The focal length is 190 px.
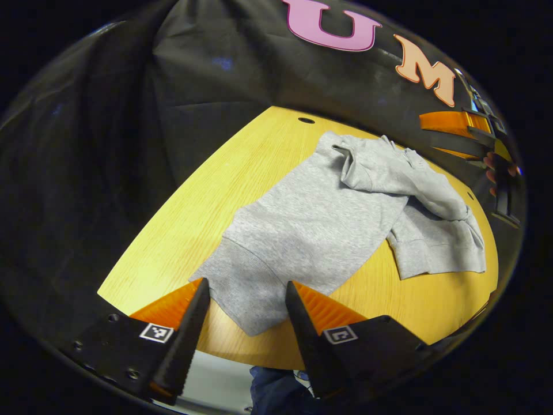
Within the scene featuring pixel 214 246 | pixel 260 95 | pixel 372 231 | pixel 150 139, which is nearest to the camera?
pixel 214 246

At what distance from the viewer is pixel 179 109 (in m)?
0.47

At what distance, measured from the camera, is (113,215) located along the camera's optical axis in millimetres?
357

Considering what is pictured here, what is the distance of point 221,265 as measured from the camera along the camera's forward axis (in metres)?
0.15

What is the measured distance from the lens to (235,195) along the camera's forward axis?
0.23 m

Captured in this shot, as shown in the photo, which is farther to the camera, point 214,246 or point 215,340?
point 214,246

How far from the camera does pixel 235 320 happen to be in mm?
120

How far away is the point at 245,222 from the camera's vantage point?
189 millimetres

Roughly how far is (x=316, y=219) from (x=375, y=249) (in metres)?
0.09

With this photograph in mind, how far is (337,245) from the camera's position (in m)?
0.19

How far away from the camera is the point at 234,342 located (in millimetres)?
108

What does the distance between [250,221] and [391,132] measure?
0.68 meters

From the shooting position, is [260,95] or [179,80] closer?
[179,80]

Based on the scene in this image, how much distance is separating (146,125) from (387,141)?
76.3cm

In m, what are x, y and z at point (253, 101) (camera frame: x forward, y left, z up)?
(0.540, 0.066, 0.420)

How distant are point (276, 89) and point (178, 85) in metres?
0.33

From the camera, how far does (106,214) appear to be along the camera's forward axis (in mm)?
328

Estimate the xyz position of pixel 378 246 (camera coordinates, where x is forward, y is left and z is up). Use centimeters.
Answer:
(20.2, -13.0, -5.3)

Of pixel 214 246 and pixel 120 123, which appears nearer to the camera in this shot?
pixel 214 246

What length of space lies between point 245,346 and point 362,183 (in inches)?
11.13

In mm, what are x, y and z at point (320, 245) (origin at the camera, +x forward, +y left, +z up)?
(188, -47, -45)

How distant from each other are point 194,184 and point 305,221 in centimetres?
15.5

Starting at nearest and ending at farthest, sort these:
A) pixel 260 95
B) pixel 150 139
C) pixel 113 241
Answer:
pixel 113 241, pixel 150 139, pixel 260 95
